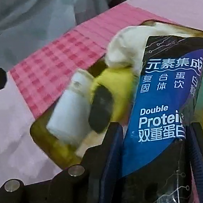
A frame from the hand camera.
Check the photo: how much farther is the spot at [63, 81] than the spot at [170, 113], in inches? Leave out the unit.
9.2
Check the photo: how much farther is the blue pouch at pixel [167, 101] than the spot at [200, 154], in inches? Leave out the unit.
1.3
Check the photo: how much farther is the spot at [19, 48] than the spot at [177, 22], in inches? Leave out the unit.
16.8
Check the photo: how much farther is the spot at [160, 6] than the spot at [10, 157], in inches? Leave out the unit.
5.5
Calculate the distance from the spot at [160, 6] to the blue pouch at pixel [167, 101]. In inches, please. Leave out the unit.
14.6
